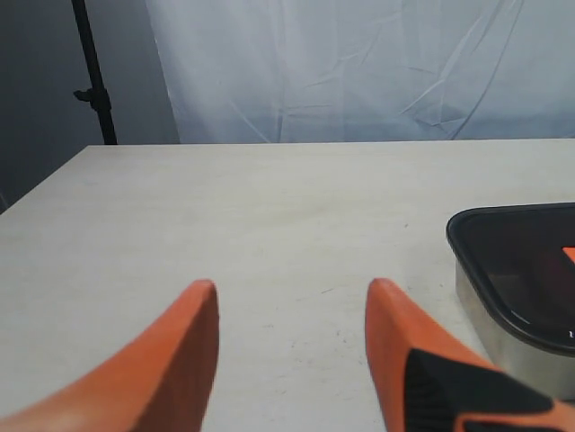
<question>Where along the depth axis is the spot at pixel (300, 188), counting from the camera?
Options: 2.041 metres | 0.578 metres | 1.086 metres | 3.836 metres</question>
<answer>0.578 metres</answer>
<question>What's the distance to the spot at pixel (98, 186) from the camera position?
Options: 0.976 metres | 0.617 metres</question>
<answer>0.617 metres</answer>
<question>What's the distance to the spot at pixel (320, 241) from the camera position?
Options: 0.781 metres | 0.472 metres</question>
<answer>0.472 metres</answer>
